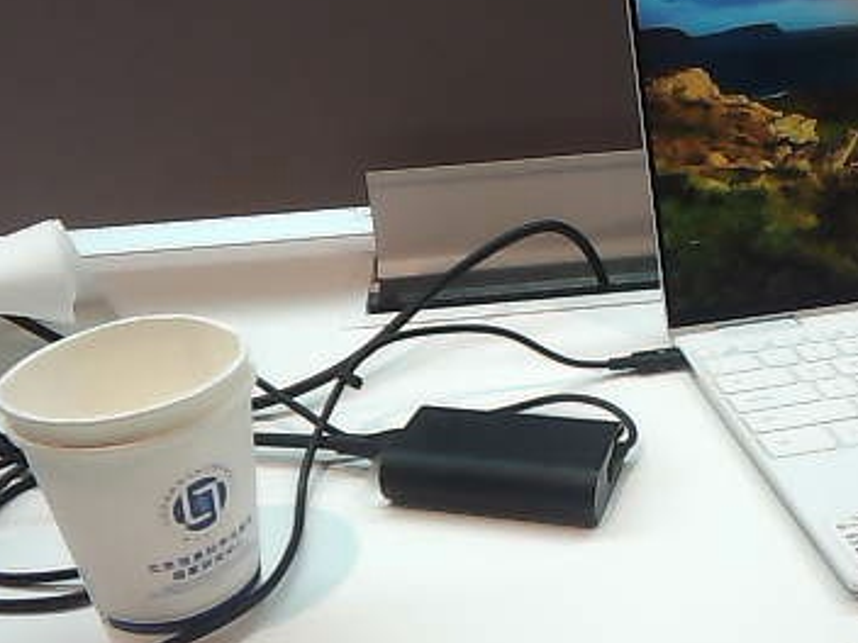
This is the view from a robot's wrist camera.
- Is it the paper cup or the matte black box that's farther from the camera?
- The matte black box.
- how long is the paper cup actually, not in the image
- 10.1 cm.
